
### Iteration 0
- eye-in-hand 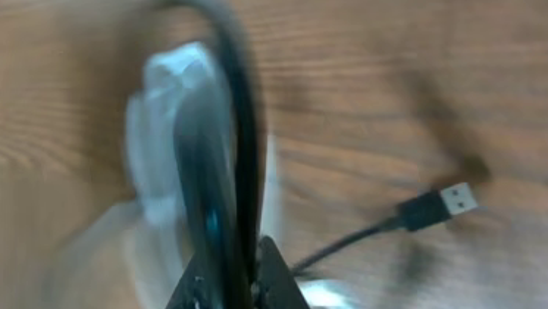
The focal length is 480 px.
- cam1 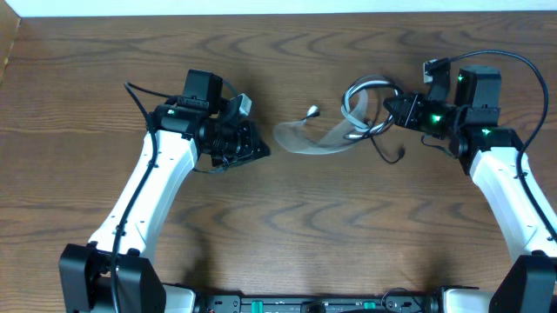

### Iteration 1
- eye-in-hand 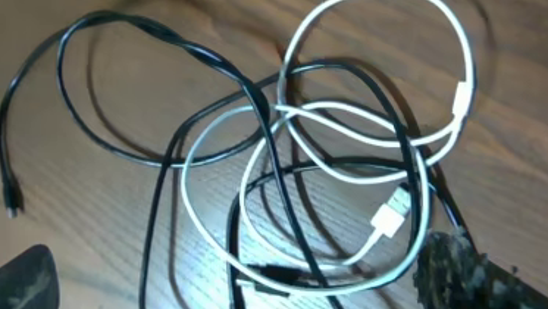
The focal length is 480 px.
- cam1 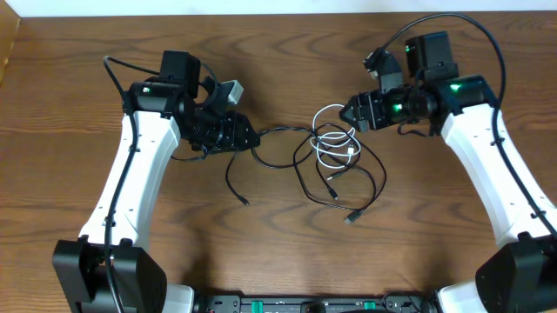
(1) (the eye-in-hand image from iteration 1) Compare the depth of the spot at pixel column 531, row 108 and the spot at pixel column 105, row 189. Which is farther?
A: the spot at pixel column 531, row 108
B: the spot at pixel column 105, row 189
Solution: B
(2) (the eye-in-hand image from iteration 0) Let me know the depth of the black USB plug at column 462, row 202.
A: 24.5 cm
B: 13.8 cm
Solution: A
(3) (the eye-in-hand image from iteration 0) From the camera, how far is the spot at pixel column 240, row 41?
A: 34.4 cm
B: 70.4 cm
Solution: A
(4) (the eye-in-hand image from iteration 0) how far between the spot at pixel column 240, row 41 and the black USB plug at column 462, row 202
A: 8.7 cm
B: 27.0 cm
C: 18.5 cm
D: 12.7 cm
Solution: C
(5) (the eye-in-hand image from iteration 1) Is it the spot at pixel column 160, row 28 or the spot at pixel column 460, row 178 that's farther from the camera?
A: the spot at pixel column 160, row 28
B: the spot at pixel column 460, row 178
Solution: A
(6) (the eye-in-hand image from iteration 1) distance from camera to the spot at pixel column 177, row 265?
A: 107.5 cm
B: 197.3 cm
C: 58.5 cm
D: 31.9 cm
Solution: D
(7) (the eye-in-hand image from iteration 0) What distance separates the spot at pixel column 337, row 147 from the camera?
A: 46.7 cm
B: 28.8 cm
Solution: B
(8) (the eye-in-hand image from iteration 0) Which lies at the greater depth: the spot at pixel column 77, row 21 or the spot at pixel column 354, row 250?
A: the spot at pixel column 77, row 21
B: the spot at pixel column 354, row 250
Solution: A
